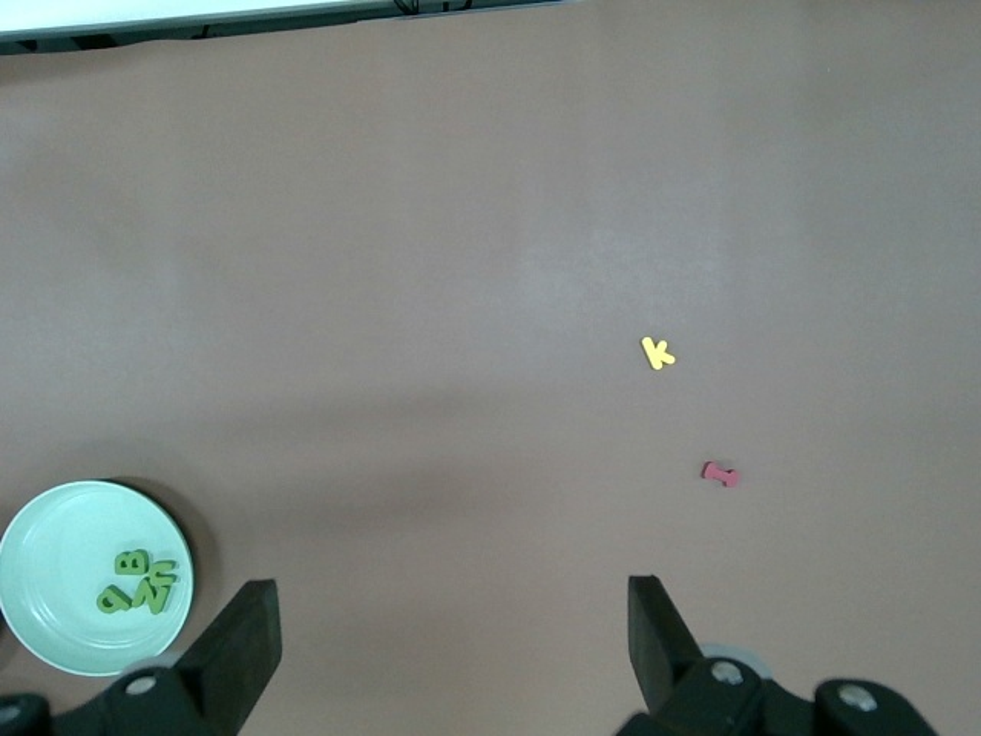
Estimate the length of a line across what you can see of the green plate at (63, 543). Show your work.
Actual size ~ 19.9 cm
Opposite edges: (96, 482), (96, 675)
Size in the image = 675 - 482 = 193 px
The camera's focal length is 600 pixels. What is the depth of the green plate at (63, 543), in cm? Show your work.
Depth = focal length * actual size / size in the image = 600 * 19.9 / 193 = 61.9 cm
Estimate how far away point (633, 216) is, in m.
0.58
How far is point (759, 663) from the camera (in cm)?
59.9
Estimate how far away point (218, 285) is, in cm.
59.3
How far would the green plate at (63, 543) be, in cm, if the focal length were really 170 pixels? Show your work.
Depth = focal length * actual size / size in the image = 170 * 19.9 / 193 = 17.5 cm
